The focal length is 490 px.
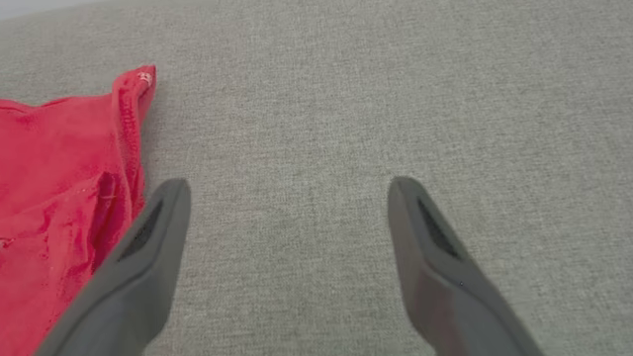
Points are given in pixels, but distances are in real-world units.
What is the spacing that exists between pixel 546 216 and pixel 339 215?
3.40 inches

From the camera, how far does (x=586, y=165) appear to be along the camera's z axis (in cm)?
22.9

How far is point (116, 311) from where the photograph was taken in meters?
0.07

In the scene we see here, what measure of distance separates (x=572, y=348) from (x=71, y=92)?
0.28 metres

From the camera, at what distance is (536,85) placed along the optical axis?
25.7 cm

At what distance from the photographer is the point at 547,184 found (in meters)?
0.23

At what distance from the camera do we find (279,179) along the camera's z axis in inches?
9.22

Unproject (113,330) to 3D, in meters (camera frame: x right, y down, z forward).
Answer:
(-0.030, 0.022, 0.073)

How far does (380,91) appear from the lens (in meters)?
0.26

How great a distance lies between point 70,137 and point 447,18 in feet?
0.74

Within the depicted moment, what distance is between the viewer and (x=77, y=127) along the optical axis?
0.782 feet

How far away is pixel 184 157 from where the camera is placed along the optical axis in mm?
247

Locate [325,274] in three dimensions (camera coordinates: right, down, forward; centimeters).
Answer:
(0.4, 3.9, 20.8)

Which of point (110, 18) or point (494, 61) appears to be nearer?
point (494, 61)

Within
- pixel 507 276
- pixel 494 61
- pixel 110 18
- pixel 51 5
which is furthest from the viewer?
pixel 51 5

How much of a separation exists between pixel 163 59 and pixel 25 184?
11.2 cm

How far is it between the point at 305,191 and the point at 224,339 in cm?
7.2

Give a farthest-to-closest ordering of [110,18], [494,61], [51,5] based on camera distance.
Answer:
1. [51,5]
2. [110,18]
3. [494,61]

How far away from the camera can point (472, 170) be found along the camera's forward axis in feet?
0.76

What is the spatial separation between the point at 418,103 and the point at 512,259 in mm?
89

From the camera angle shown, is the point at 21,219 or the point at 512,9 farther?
the point at 512,9

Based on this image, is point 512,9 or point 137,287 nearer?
point 137,287

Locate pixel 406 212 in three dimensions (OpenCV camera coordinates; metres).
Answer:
(0.017, 0.006, 0.098)
